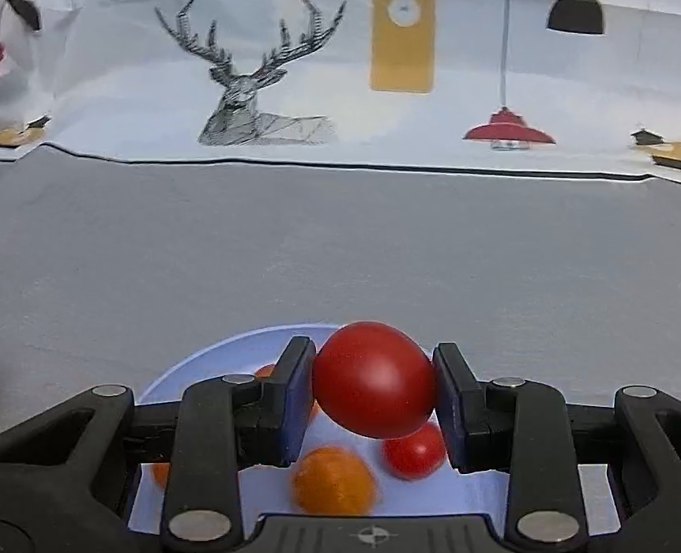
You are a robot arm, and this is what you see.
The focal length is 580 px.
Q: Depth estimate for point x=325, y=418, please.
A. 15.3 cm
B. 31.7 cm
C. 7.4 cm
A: B
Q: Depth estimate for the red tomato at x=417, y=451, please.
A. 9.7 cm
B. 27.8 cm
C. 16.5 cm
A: B
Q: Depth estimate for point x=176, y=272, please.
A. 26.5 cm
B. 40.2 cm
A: B
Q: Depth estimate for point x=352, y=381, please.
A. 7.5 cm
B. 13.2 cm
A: B
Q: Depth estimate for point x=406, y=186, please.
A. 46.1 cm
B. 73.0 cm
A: A
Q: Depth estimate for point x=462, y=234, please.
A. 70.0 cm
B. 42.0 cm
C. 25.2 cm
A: B
